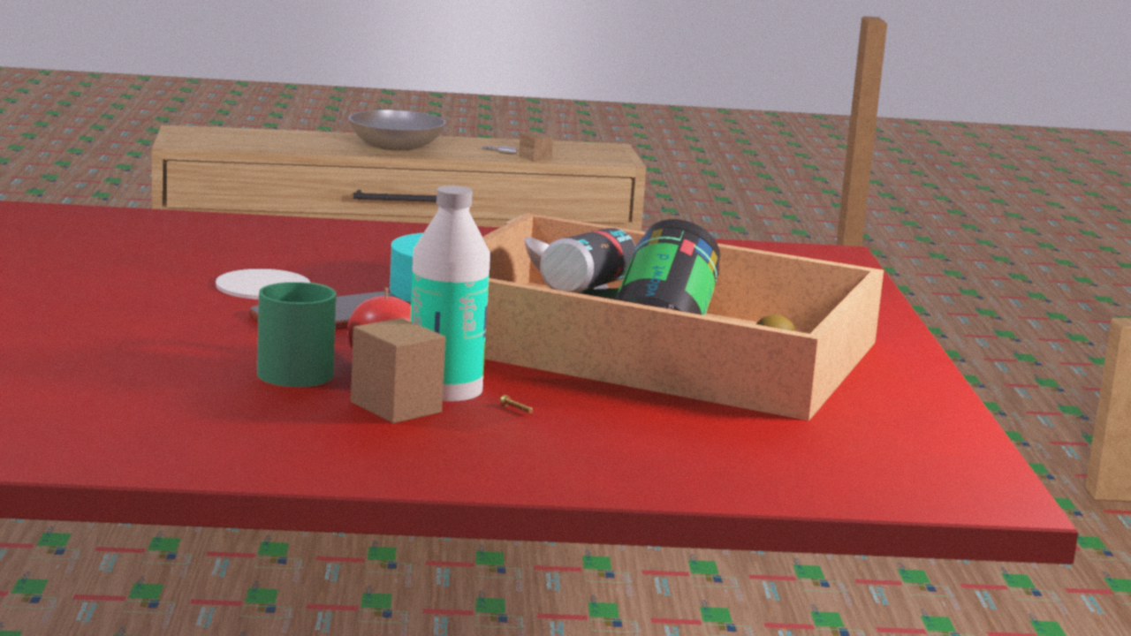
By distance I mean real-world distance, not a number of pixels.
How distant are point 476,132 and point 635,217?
8.525 feet

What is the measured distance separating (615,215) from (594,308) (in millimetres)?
1457

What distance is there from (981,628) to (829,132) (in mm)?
3570

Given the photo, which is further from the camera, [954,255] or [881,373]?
[954,255]

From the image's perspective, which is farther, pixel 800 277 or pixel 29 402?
pixel 800 277

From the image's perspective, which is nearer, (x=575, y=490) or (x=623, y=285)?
(x=575, y=490)

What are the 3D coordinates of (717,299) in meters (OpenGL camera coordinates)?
(0.154, 0.018, -1.949)

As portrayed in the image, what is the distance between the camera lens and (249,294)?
6.269 ft

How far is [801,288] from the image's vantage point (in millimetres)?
1912

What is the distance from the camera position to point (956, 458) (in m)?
1.610

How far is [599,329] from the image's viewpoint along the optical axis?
5.669 feet

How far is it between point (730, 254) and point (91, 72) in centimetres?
469.3

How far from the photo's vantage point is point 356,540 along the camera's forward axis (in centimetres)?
284.5

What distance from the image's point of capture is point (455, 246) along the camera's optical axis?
1628 millimetres

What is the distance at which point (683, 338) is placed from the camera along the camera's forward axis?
1700 millimetres

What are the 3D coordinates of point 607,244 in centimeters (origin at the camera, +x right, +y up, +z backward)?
(4.0, 7.0, -182.8)

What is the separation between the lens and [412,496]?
145.2cm
